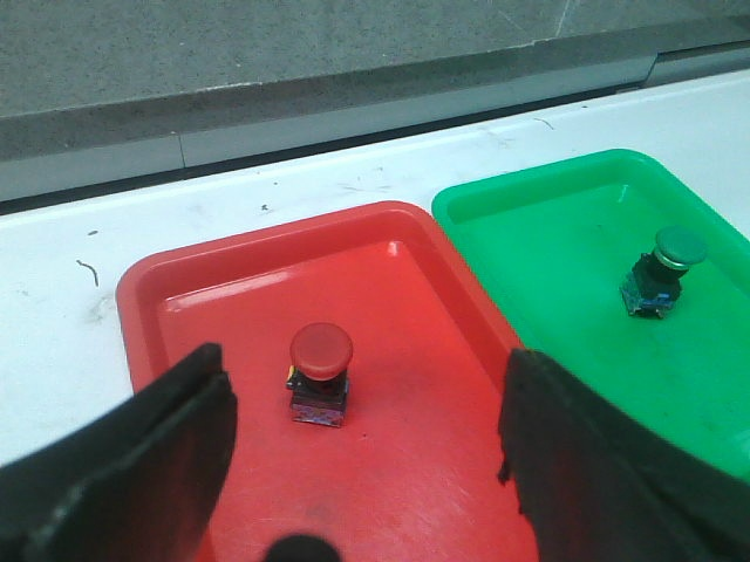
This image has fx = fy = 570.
<question>I'd like to know the width of the green button at x=683, y=248. [m]</question>
<answer>~0.037 m</answer>
<question>Check whether the width of the red cap at x=321, y=348 is under 0.069 m.</question>
<answer>yes</answer>
<question>Which of the red cap at x=321, y=348 and the green button at x=683, y=248 is at the front, depth-wise?</question>
<answer>the red cap</answer>
